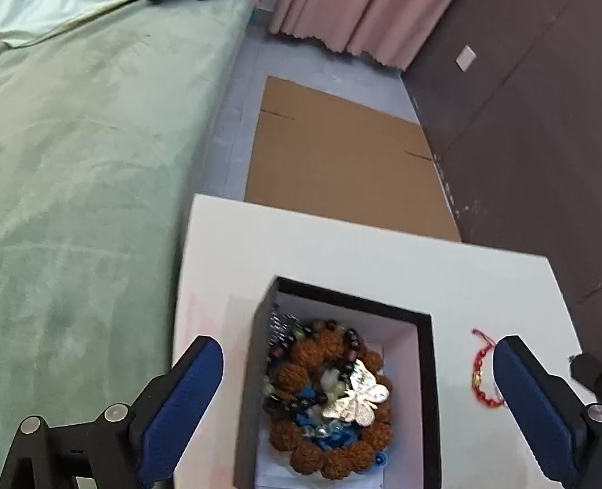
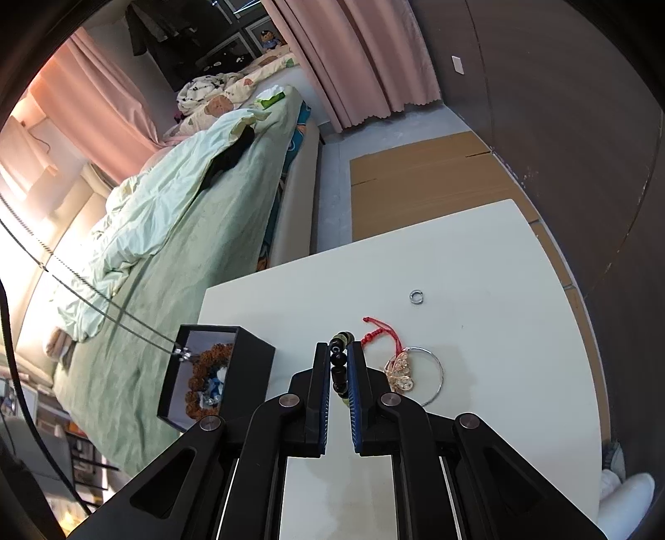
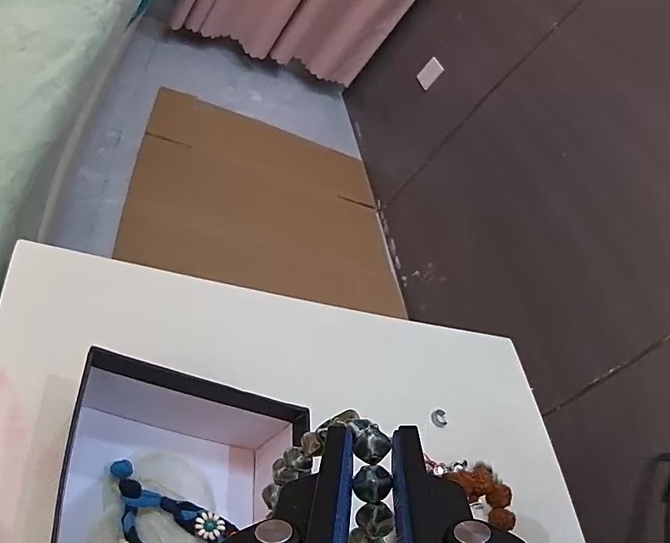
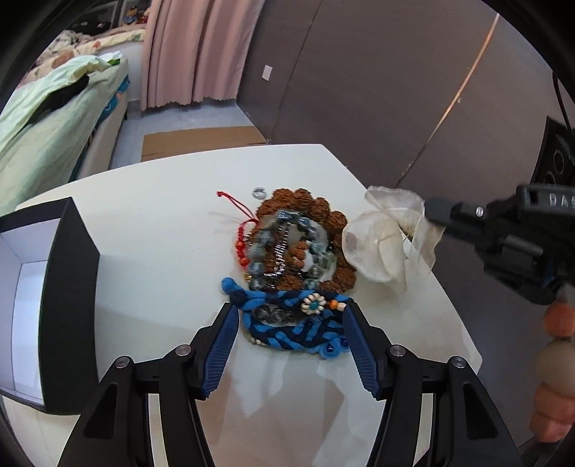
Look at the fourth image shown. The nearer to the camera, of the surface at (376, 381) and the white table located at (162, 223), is the surface at (376, 381).
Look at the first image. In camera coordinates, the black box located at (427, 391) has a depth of eighteen centimetres.
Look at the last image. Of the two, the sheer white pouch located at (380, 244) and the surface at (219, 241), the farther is the surface at (219, 241).
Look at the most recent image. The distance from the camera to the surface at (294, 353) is thirteen centimetres.
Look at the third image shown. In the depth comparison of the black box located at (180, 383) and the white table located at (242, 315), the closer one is the black box.
